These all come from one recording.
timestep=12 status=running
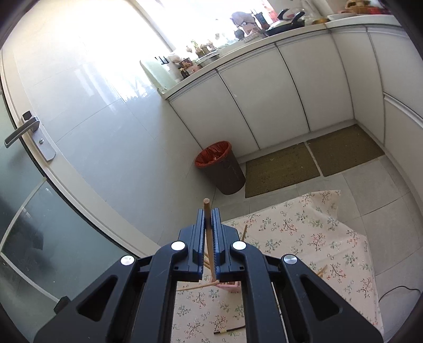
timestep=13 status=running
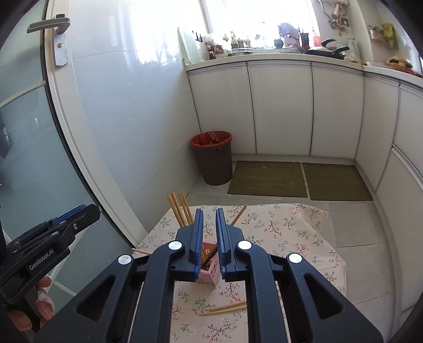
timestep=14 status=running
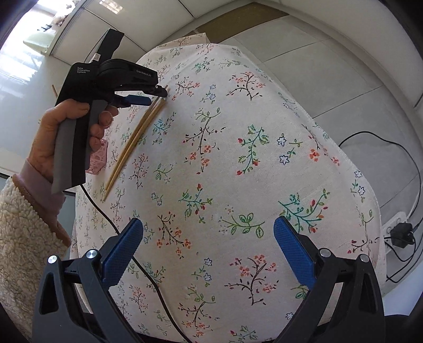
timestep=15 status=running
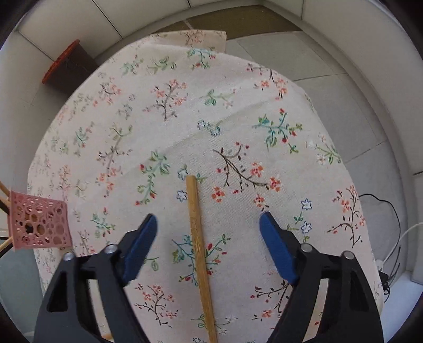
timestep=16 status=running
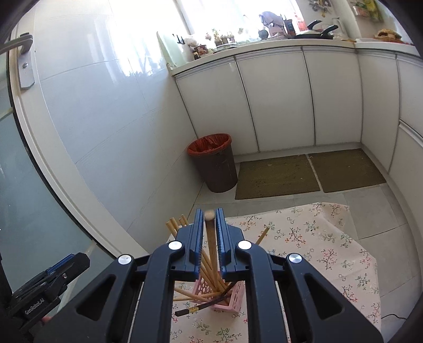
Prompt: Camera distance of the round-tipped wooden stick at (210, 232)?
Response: 12.5 cm.

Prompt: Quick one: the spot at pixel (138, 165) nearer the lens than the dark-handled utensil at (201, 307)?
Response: Nope.

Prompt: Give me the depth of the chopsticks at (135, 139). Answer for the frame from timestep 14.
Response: 26.1 cm.

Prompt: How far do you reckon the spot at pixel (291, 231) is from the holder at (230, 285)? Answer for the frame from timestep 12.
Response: 24.4 cm.

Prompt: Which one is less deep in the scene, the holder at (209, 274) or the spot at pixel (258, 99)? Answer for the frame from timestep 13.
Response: The holder at (209, 274).

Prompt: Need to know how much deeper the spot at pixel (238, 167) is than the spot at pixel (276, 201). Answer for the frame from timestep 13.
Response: 33.5 cm.

